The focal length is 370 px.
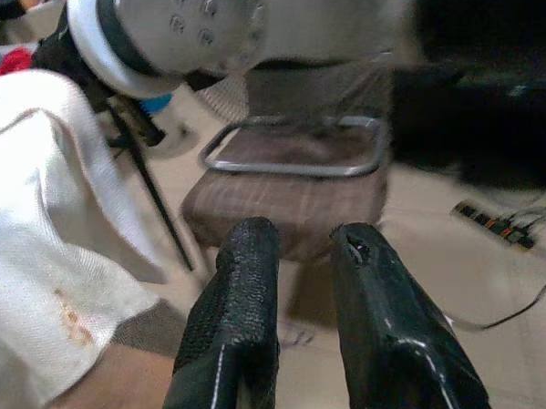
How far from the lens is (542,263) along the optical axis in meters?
0.944

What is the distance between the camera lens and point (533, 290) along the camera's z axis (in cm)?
89.4

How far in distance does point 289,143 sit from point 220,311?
2.687 feet

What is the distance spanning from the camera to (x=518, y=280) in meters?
0.917

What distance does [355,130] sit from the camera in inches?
33.59

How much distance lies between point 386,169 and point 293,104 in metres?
0.250

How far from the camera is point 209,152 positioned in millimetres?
875

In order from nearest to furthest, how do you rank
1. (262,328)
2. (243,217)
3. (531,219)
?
(262,328) → (243,217) → (531,219)

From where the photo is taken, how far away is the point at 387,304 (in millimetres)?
63

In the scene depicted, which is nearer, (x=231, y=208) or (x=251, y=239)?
(x=251, y=239)

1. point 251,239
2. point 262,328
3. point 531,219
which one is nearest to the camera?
point 262,328

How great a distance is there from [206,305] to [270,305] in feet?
0.037

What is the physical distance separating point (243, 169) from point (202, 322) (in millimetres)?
752

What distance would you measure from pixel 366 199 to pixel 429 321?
0.672 m

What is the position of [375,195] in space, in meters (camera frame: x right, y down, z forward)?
(0.199, -0.017, 0.726)

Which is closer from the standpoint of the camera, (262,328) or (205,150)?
(262,328)

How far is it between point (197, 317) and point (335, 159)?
770 millimetres

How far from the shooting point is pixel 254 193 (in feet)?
2.487

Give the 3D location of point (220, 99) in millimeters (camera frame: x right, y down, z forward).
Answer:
(-125, -245, 866)

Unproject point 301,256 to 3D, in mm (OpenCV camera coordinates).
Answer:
(55, 105, 739)

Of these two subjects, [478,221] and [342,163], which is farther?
[478,221]

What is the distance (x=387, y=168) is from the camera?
811 mm

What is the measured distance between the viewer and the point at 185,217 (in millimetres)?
762
